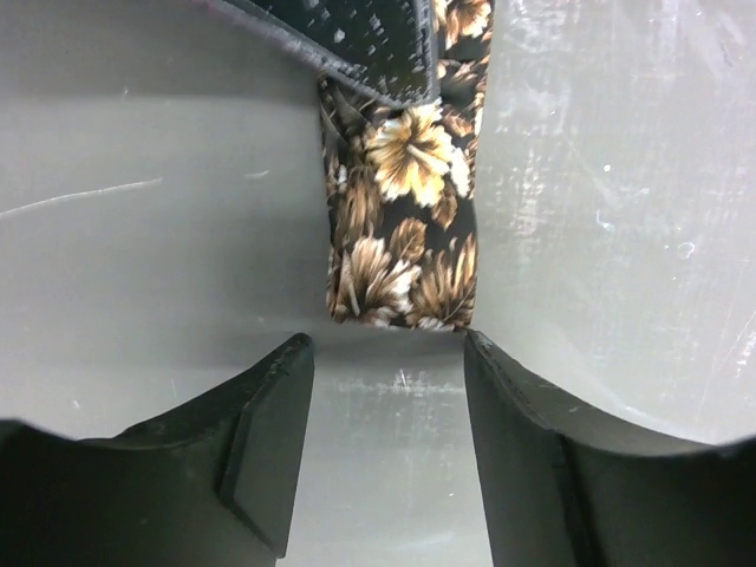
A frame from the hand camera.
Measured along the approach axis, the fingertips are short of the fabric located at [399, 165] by 14 millimeters.
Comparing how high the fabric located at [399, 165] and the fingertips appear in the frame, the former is higher.
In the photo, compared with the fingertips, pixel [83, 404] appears lower.
